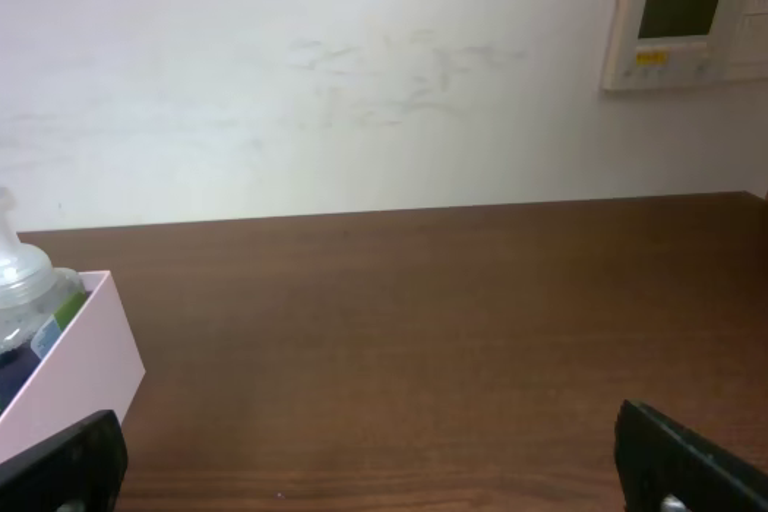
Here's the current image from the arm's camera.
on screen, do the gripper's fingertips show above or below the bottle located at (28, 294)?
below
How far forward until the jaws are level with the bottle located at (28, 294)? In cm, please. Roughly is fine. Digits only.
16
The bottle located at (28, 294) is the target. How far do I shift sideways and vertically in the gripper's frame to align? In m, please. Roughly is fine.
left by 0.18; down by 0.05
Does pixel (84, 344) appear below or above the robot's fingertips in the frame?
above
